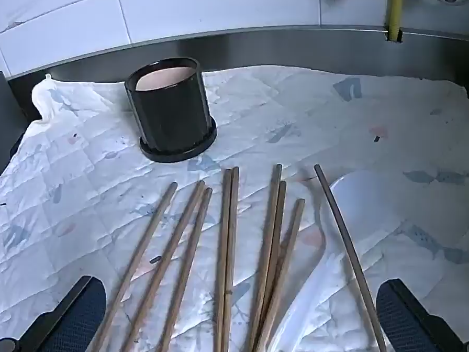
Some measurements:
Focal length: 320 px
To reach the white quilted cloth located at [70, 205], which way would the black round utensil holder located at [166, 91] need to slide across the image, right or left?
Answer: left
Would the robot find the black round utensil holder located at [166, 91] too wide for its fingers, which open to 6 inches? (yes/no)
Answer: no
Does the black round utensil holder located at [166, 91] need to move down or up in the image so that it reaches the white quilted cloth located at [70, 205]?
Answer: down
